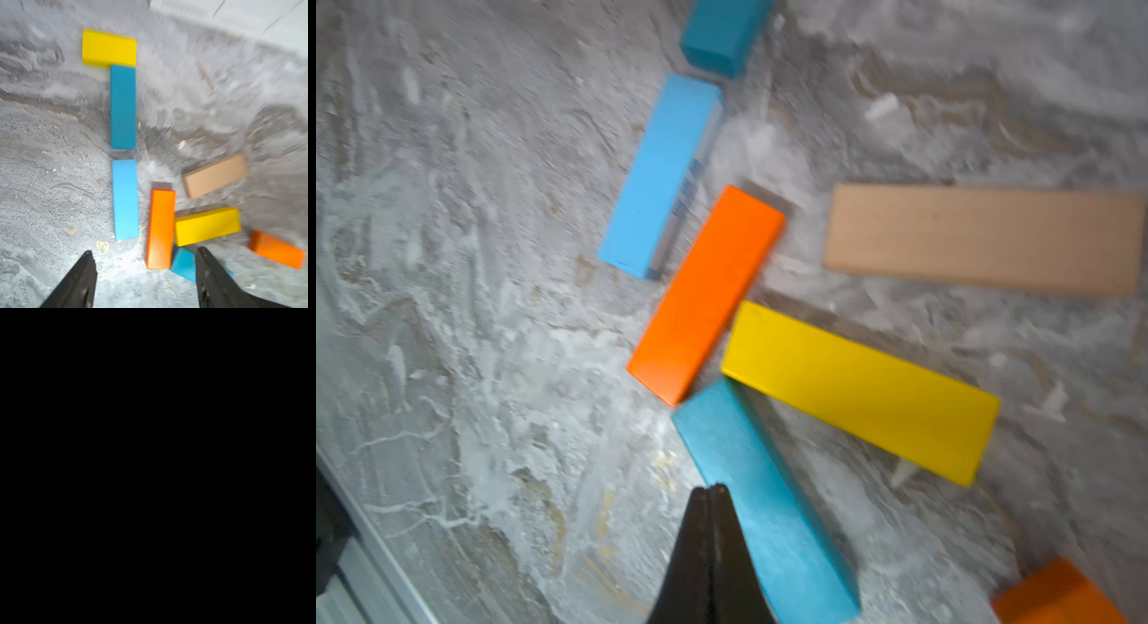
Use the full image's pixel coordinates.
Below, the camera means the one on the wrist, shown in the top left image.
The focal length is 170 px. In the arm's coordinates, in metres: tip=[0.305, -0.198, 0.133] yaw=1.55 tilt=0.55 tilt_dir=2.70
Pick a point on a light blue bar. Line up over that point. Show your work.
Light blue bar: pixel (126, 198)
Where the gripper would land: (123, 207)
Offset right in the image ~ 0.003 m
Offset up in the image ~ 0.010 m
Image right, in the arm's axes = (cos(yaw), sin(yaw)) = (cos(1.55), sin(1.55)) = (0.021, 1.000)
Image up, in the arm's axes = (-sin(yaw), cos(yaw)) = (-1.000, 0.021)
Move = offset right * image right + offset up * image up = 0.003 * (0.021, 1.000) + 0.010 * (-1.000, 0.021) = (-0.010, 0.003) m
New position = tip + move = (0.305, -0.198) + (-0.010, 0.003) = (0.295, -0.195) m
Length of the move = sqrt((-0.010)**2 + 0.003**2) = 0.010 m
Lined up to begin with (within 0.02 m)? 0.010 < 0.02, so yes
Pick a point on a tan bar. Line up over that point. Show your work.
Tan bar: pixel (213, 175)
Where the gripper would land: (123, 207)
Offset right in the image ~ 0.115 m
Offset up in the image ~ 0.032 m
Image right, in the arm's axes = (cos(yaw), sin(yaw)) = (cos(1.55), sin(1.55)) = (0.021, 1.000)
Image up, in the arm's axes = (-sin(yaw), cos(yaw)) = (-1.000, 0.021)
Move = offset right * image right + offset up * image up = 0.115 * (0.021, 1.000) + 0.032 * (-1.000, 0.021) = (-0.030, 0.116) m
New position = tip + move = (0.305, -0.198) + (-0.030, 0.116) = (0.275, -0.082) m
Length of the move = sqrt((-0.030)**2 + 0.116**2) = 0.120 m
Lined up to begin with (within 0.02 m)? 0.120 >= 0.02, so no
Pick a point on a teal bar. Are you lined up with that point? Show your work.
Teal bar: pixel (123, 106)
Where the gripper would land: (123, 207)
Offset right in the image ~ 0.000 m
Offset up in the image ~ 0.107 m
Image right, in the arm's axes = (cos(yaw), sin(yaw)) = (cos(1.55), sin(1.55)) = (0.021, 1.000)
Image up, in the arm's axes = (-sin(yaw), cos(yaw)) = (-1.000, 0.021)
Move = offset right * image right + offset up * image up = 0.000 * (0.021, 1.000) + 0.107 * (-1.000, 0.021) = (-0.107, 0.002) m
New position = tip + move = (0.305, -0.198) + (-0.107, 0.002) = (0.198, -0.196) m
Length of the move = sqrt((-0.107)**2 + 0.002**2) = 0.107 m
Lined up (within 0.02 m)? 0.107 >= 0.02, so no
